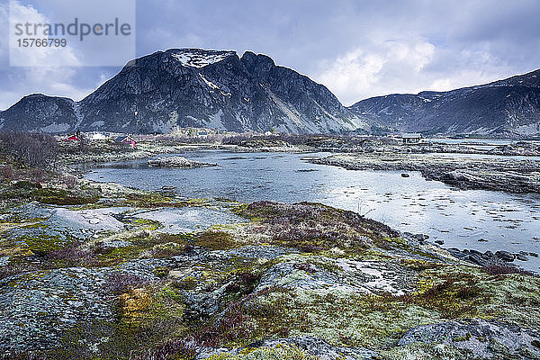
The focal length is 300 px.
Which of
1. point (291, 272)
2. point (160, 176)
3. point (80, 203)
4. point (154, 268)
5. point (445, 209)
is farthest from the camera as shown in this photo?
point (160, 176)

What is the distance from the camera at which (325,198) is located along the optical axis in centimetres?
5175

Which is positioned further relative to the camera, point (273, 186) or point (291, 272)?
point (273, 186)

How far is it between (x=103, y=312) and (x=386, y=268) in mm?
11943

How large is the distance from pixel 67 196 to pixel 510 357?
46.8 m

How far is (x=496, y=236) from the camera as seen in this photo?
32.8 meters

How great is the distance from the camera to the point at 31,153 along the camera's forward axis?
7756 centimetres

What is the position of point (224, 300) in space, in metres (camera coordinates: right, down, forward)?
(-1.70, 4.49, 11.05)

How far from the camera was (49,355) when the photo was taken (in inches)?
287

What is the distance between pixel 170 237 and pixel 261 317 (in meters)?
15.5

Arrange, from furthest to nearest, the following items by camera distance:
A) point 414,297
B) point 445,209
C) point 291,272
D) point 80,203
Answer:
1. point 445,209
2. point 80,203
3. point 291,272
4. point 414,297

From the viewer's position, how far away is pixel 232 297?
1123cm

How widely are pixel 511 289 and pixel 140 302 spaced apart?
1233 cm

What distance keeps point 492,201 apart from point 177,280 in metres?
56.0

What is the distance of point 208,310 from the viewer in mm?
10469

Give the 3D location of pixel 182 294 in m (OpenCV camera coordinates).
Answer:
(-3.45, 4.51, 11.60)

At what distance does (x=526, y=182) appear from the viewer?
203 ft

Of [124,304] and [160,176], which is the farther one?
[160,176]

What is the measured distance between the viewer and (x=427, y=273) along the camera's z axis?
13.3m

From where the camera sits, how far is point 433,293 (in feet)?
34.1

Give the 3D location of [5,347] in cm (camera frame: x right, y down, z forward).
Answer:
(-643, 409, 720)

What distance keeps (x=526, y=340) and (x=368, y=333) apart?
127 inches

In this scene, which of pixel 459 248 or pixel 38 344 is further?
pixel 459 248
